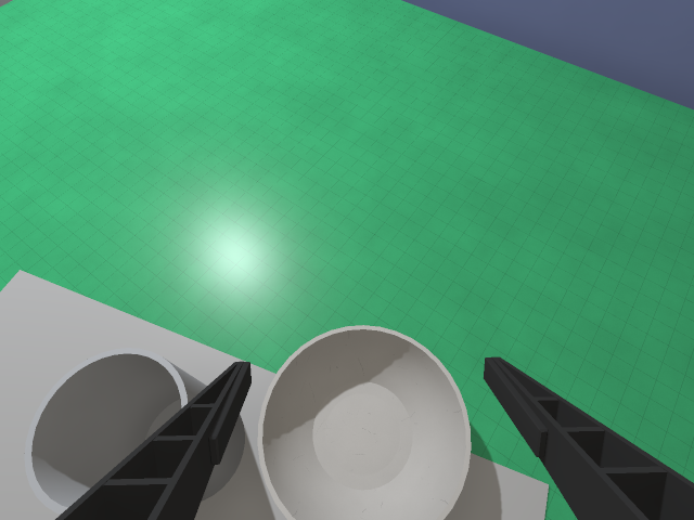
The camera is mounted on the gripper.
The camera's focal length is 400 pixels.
Operator: camera to the bowl at (363, 430) distance pls
Round it.
Robot: 28 cm.
Operator: What is the Euclidean distance between the mug at (110, 423) and the bowl at (363, 430)? Round it.
Robot: 16 cm.
Operator: What depth would a depth sensor at the camera report for the mug at (110, 423)? Round it.
Robot: 24 cm.
Operator: Along the camera's viewing axis, how much farther is the spot at pixel (477, 206) than the spot at pixel (482, 329)? Round it.
Robot: 6 cm.
Operator: the depth at the spot at pixel (69, 334)? Round it.
Robot: 32 cm.
Operator: Checking: how far is the spot at pixel (410, 21) from my camera right now? Round it.
Robot: 53 cm.
